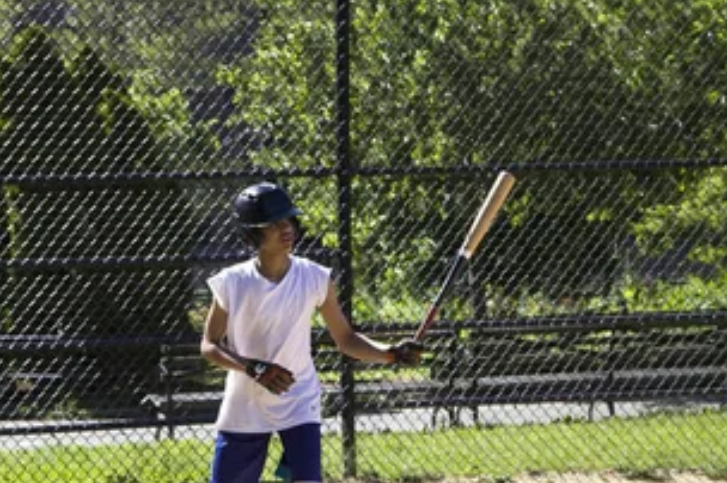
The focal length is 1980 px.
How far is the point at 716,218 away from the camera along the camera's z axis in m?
19.7

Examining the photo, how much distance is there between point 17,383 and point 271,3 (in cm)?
384

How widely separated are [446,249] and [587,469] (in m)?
4.55

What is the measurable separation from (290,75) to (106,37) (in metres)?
3.09

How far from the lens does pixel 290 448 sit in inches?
307

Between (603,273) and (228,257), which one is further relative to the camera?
(603,273)

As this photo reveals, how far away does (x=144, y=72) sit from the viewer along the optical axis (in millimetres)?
13094

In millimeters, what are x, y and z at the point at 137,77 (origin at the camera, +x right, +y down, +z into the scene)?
(-1559, -1132, 13691)

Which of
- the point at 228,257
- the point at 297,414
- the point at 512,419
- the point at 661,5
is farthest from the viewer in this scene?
the point at 661,5

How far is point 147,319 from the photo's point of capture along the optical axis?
44.0 feet

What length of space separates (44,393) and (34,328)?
2071mm

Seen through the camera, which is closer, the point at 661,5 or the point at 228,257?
the point at 228,257

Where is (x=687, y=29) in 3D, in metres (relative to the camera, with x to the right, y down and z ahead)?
(3.16, -2.06, 19.79)

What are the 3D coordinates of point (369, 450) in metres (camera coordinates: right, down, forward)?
(0.04, 1.32, 12.54)

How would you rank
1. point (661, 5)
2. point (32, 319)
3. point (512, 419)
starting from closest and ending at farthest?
point (32, 319), point (512, 419), point (661, 5)

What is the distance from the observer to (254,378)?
7.59 m

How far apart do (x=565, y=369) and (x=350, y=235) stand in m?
3.84

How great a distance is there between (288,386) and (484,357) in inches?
235

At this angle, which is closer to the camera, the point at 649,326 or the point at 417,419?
the point at 649,326

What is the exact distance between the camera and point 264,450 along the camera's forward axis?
7.86 m

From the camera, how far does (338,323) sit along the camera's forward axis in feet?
26.5

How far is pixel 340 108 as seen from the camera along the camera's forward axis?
11117 millimetres

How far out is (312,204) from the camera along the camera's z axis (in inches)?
536
